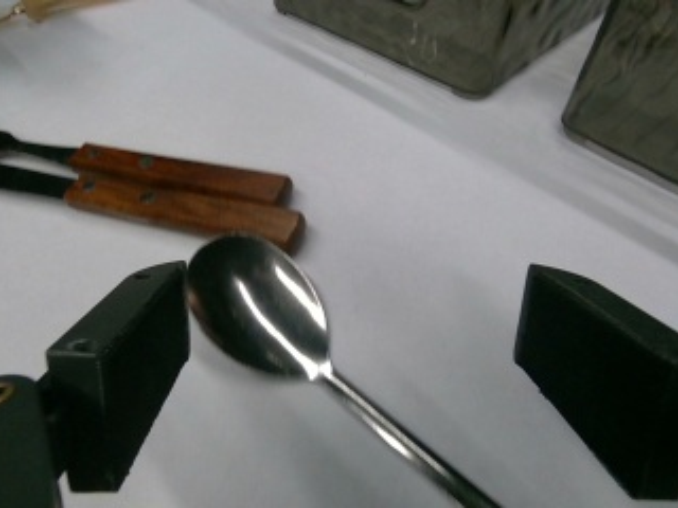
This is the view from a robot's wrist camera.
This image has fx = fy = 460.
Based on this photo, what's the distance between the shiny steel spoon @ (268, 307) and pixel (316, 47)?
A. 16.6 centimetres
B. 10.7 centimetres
A. 16.6 centimetres
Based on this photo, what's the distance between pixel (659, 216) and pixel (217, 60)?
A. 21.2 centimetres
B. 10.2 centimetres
A. 21.2 centimetres
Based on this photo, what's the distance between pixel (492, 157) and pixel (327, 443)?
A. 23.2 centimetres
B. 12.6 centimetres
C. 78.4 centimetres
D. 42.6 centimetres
B. 12.6 centimetres
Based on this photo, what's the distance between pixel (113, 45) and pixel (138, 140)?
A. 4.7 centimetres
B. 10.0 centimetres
B. 10.0 centimetres
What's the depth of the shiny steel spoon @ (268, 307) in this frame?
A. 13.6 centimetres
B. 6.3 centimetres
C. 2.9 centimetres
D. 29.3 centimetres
A. 13.6 centimetres
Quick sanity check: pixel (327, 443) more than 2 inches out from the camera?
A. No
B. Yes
B. Yes
